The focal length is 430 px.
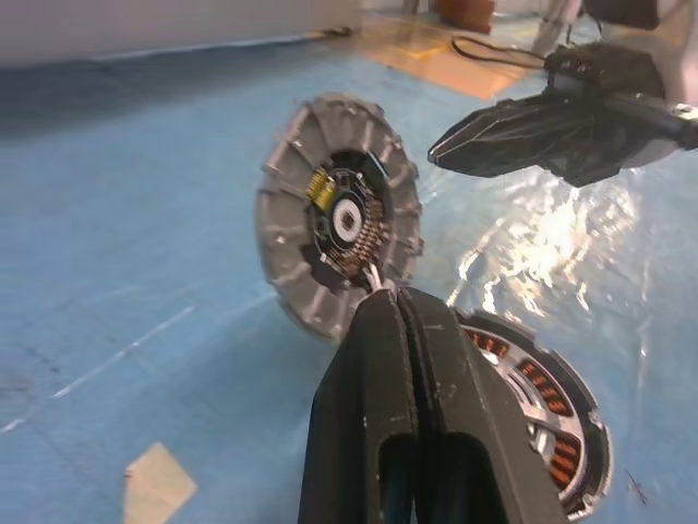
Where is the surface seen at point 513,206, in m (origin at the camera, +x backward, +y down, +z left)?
(-0.355, -0.050, -0.136)

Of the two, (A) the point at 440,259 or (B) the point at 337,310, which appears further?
(A) the point at 440,259

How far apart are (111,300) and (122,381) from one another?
1.95 inches

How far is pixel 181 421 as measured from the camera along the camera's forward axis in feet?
0.548

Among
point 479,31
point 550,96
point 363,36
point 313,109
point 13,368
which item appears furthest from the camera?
point 479,31

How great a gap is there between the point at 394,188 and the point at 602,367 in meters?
0.156

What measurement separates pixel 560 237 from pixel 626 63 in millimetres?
160

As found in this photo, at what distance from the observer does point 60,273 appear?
21.7cm

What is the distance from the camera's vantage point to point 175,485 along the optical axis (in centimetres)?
14.9

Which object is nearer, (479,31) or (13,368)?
(13,368)

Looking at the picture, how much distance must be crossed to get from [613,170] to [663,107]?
0.040 metres

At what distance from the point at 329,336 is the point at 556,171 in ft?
0.502

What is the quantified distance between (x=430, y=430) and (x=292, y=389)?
0.134 meters

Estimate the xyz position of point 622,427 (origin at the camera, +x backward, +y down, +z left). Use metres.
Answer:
(-0.202, 0.077, -0.131)

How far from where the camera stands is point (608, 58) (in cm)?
19.0

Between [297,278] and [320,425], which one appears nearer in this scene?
[320,425]

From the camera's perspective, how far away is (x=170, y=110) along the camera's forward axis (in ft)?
1.286

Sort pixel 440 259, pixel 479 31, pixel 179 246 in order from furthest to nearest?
pixel 479 31 → pixel 440 259 → pixel 179 246

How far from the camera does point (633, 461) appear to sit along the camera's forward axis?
190 millimetres

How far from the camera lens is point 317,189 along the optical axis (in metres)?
0.146

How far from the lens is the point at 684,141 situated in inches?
6.63

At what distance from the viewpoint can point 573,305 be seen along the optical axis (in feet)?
0.878

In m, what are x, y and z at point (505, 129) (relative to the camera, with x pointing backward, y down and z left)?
(-0.195, -0.063, -0.071)
